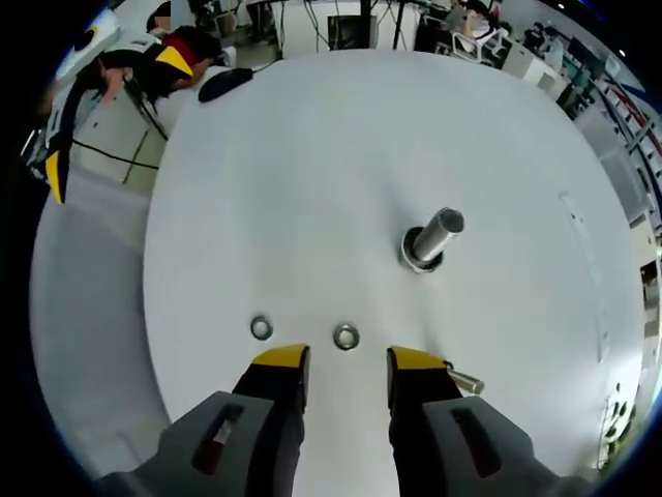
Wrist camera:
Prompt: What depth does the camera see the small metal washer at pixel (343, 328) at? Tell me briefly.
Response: 15.8cm from the camera.

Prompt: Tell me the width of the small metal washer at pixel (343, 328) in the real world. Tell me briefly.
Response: Something like 1.9cm.

